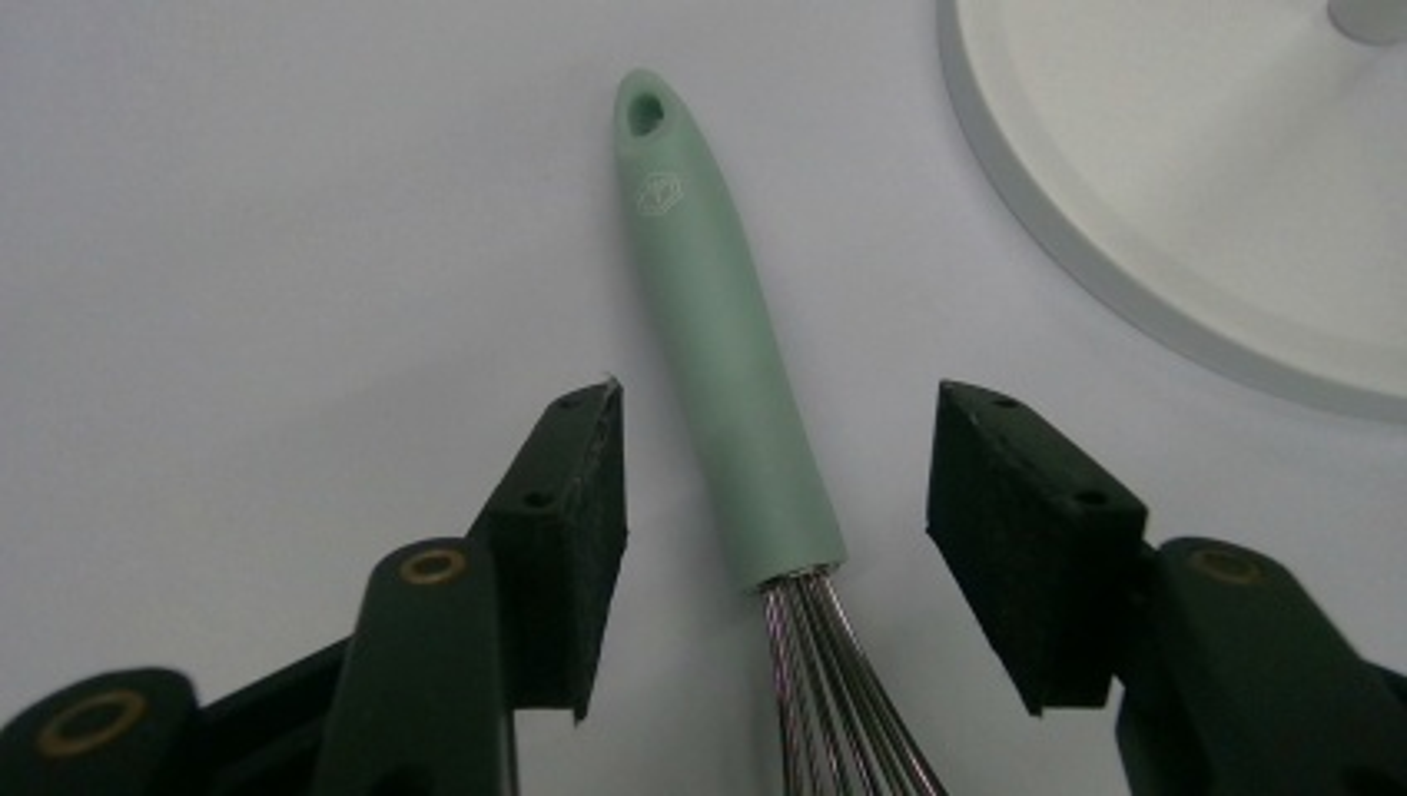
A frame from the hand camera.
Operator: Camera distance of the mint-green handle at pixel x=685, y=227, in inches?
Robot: around 6.0in
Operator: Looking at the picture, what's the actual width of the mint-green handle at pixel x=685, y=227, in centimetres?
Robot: around 2.2cm
